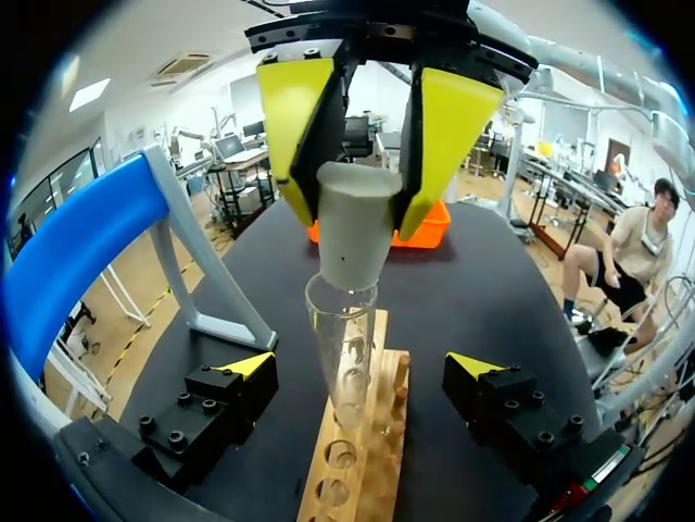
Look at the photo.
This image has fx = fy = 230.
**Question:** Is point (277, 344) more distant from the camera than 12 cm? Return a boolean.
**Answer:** true

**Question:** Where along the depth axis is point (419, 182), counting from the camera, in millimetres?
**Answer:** around 69 mm

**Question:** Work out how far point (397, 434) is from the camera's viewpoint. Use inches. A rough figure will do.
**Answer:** around 7 in

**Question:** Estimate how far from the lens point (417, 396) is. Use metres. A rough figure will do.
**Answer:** around 0.23 m

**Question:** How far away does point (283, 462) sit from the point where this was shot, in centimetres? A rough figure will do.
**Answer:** around 17 cm

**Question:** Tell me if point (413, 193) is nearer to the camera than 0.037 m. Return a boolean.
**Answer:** false

